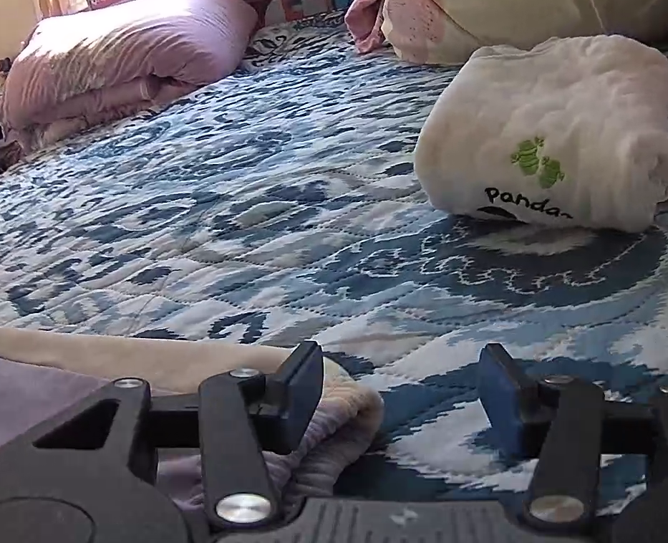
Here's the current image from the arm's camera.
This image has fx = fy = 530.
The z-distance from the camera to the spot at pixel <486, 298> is 26.3 centimetres.
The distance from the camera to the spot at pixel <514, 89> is 31.2 centimetres.
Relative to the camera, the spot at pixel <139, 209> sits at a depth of 51.8 centimetres.
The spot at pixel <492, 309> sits 25.6 centimetres from the camera.
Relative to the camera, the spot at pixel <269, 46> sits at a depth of 154.0 centimetres.
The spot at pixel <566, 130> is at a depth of 27.0 centimetres.
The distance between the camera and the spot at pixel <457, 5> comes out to 66.9 centimetres.
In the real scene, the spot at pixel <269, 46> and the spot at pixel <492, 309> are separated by 149.5 centimetres, point to point.
